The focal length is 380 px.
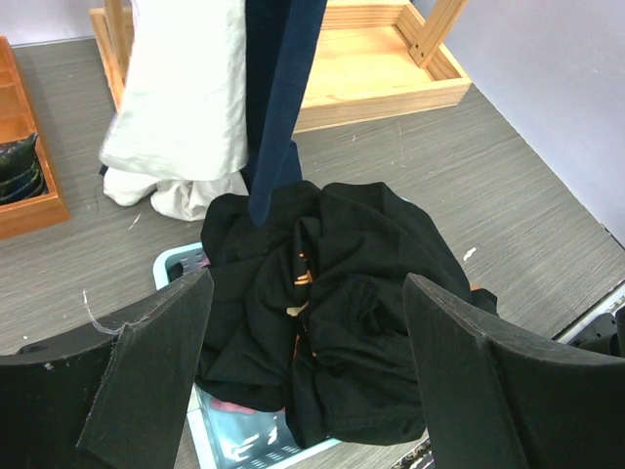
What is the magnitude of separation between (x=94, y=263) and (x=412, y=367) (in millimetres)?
353

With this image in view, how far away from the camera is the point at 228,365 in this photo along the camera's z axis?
31.5 cm

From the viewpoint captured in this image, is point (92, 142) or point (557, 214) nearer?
point (92, 142)

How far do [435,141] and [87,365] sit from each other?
25.84 inches

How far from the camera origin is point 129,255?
0.433 meters

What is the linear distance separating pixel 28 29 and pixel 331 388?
2.071 ft

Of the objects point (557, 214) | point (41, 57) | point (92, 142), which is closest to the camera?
point (92, 142)

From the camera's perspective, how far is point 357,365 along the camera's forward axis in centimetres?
29.1

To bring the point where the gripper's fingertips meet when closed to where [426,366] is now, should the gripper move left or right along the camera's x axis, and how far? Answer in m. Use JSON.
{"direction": "right", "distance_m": 0.038}

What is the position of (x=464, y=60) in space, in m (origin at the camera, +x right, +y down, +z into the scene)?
(0.325, -0.377, 0.812)

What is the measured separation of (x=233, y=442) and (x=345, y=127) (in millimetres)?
464

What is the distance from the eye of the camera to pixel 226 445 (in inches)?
14.14

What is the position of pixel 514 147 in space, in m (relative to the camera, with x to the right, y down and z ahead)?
(0.367, -0.162, 0.691)

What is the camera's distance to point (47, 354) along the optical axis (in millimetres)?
67

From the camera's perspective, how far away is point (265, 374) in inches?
12.66

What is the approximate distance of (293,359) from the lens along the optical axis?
31.4 cm

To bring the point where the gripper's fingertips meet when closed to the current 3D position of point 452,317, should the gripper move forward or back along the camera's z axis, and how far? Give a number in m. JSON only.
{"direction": "back", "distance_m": 0.051}

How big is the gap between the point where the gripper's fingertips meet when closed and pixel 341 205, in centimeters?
18.3

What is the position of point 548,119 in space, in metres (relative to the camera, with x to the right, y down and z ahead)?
(0.445, -0.220, 0.714)

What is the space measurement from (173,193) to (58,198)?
11.5 cm

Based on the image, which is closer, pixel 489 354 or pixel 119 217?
pixel 489 354

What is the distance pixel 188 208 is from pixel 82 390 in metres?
0.407

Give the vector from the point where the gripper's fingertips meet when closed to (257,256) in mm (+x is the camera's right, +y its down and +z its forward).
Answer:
(-46, 1, 186)

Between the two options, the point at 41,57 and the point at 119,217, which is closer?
the point at 119,217

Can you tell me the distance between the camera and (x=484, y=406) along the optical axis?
81 mm

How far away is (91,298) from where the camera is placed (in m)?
0.402

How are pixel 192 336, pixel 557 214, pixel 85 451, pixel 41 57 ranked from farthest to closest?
pixel 557 214 → pixel 41 57 → pixel 192 336 → pixel 85 451
